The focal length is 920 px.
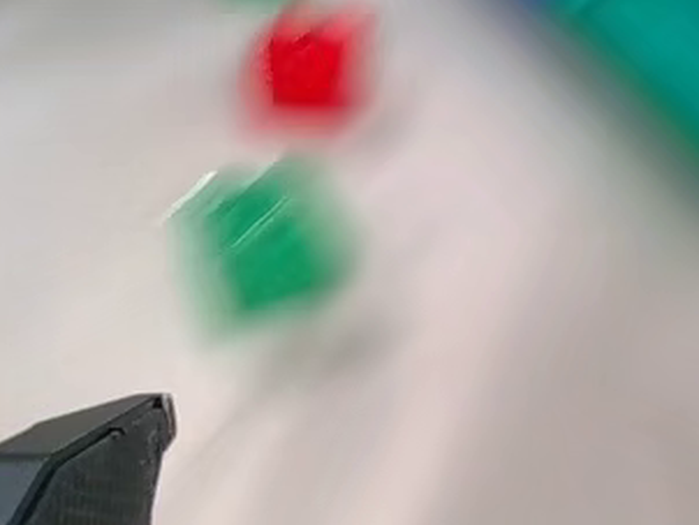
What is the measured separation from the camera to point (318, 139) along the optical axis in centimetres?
29.5

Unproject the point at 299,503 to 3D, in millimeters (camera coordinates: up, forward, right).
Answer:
(-51, 193, -10)

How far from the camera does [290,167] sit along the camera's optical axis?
28.4 centimetres

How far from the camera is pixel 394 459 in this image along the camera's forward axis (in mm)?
200

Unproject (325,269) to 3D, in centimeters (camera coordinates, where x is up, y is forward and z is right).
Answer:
(-0.2, 22.7, -0.6)

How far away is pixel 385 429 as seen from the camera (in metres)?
0.207

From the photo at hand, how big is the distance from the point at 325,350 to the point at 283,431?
0.026 meters

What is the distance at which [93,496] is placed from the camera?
0.082 m

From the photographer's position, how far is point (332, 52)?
0.290 metres

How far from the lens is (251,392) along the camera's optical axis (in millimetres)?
217

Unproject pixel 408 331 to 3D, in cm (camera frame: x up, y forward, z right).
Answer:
(-1.7, 22.9, 1.5)

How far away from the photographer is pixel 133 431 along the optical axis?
3.70 inches

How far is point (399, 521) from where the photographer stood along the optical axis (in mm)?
188

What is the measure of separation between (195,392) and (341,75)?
4.66 inches
